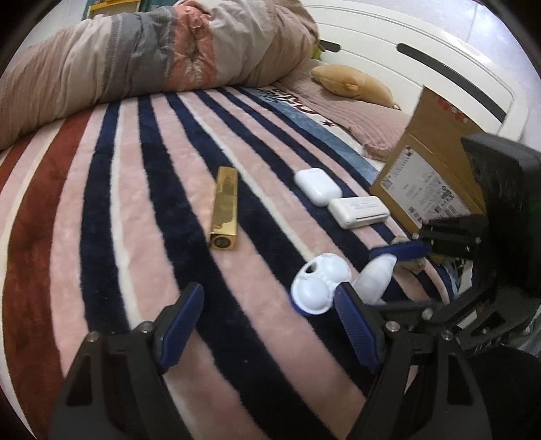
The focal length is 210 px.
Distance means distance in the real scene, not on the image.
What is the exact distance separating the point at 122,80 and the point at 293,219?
1.451ft

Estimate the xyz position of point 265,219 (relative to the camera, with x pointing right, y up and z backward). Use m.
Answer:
(-0.004, 0.008, -0.182)

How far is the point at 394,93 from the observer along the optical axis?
0.591m

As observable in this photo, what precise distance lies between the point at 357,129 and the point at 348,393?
1.503 feet

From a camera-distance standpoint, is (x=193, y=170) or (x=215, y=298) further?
(x=193, y=170)

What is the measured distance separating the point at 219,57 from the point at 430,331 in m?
0.568

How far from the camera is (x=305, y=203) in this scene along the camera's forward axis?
213 mm

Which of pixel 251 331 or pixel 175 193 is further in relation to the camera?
pixel 175 193

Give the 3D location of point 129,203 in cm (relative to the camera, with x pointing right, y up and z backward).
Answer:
(-12.2, 2.2, -14.9)

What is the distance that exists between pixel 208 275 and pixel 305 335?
0.076 metres

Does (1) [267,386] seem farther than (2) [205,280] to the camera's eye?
No

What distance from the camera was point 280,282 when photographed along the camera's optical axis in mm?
145

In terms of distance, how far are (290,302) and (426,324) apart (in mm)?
93

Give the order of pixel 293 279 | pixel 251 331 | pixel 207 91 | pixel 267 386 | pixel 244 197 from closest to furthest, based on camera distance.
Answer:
pixel 267 386, pixel 251 331, pixel 293 279, pixel 244 197, pixel 207 91

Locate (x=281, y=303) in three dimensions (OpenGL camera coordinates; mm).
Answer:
(8, -50, -134)

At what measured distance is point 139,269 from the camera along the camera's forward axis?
0.118 meters

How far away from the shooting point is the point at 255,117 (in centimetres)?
35.1

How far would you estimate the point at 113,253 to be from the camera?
117 mm

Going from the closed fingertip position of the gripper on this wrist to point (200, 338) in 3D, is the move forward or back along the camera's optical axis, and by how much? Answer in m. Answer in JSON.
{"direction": "back", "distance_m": 0.027}

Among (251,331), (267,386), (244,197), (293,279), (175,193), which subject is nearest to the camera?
(267,386)

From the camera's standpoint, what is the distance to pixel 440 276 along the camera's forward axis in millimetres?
202

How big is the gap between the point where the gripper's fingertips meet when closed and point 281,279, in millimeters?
18

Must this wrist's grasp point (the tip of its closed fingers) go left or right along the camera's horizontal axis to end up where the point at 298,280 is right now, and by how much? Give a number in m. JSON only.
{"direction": "right", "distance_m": 0.020}

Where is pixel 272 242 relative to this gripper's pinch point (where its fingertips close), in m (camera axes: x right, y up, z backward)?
(0.002, 0.024, -0.037)

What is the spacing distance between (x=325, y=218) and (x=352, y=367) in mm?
142

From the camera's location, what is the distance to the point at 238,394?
0.087m

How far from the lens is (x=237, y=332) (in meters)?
0.113
